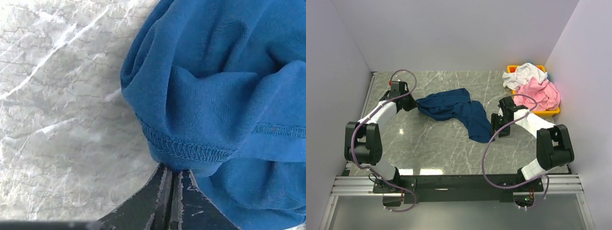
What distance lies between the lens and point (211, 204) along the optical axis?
0.298 feet

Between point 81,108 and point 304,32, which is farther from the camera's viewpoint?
point 304,32

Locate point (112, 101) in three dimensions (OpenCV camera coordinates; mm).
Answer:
(-26, -9, 222)

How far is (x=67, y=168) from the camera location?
0.729 feet

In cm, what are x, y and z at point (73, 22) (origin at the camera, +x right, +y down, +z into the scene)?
(-4.7, -5.5, 20.1)

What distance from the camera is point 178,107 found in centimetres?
17.2

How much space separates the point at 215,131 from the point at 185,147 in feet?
0.085

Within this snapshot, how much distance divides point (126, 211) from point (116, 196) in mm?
158

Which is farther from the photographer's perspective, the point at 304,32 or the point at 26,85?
the point at 304,32

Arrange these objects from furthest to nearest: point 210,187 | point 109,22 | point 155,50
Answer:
point 210,187 → point 109,22 → point 155,50

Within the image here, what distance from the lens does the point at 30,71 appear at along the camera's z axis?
0.200m

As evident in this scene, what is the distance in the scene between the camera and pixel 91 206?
0.771 ft

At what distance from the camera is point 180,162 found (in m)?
0.148

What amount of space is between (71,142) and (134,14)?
9.2 cm

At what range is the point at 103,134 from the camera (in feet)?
0.740

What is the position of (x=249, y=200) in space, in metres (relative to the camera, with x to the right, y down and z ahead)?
(0.075, 0.066, 0.245)

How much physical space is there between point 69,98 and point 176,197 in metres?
0.132

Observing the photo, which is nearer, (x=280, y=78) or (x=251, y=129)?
(x=251, y=129)

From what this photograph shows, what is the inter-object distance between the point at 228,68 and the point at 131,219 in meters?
0.169

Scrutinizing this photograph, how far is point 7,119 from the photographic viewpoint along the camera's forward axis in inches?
7.93

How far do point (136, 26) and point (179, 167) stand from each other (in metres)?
0.112

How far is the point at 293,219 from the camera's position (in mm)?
278

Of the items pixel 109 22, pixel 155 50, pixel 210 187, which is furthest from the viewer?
pixel 210 187
